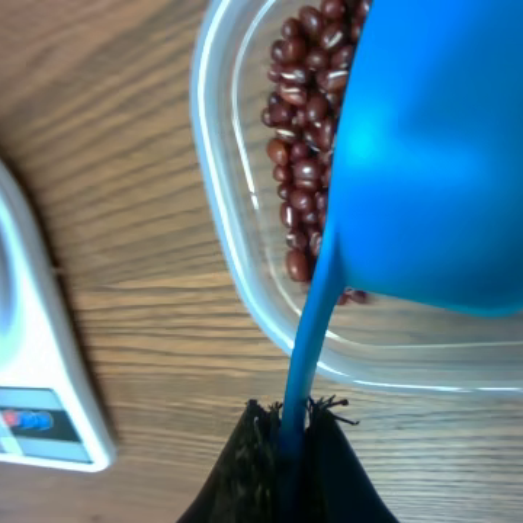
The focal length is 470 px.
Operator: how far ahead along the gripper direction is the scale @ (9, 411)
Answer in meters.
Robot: 0.146 meters
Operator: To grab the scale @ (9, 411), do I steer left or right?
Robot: left
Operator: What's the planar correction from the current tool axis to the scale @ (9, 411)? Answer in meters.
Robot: 0.178 meters left; 0.130 meters down
